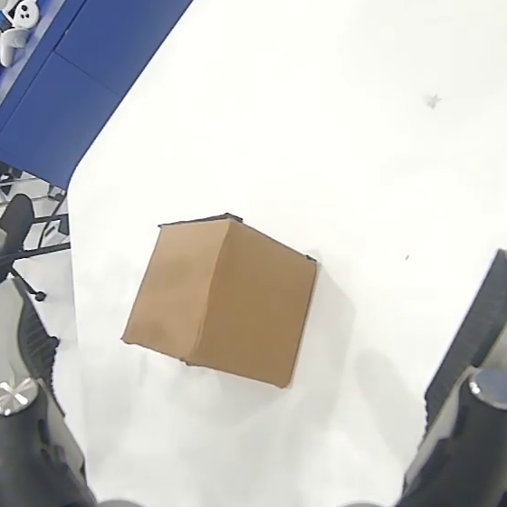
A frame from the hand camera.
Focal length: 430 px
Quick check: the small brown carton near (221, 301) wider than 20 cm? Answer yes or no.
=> no
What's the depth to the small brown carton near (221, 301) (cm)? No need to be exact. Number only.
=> 24
